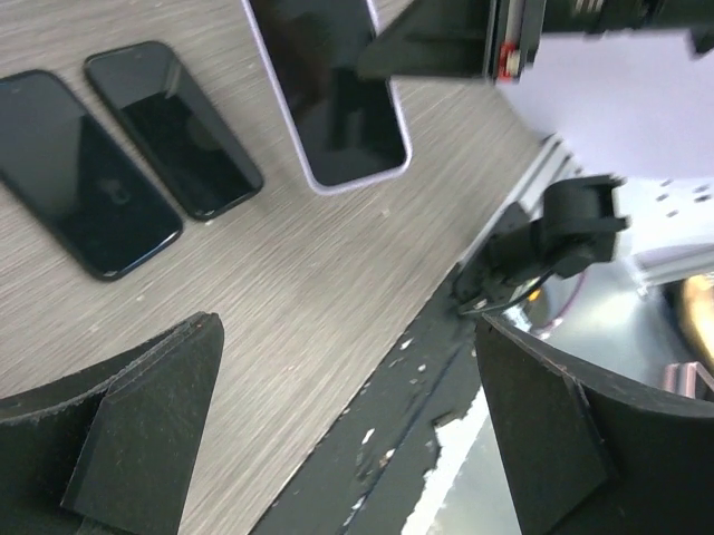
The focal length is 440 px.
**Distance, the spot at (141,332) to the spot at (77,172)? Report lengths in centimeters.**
11.8

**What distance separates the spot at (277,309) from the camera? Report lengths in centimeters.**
36.1

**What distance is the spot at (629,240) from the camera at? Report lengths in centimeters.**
40.7

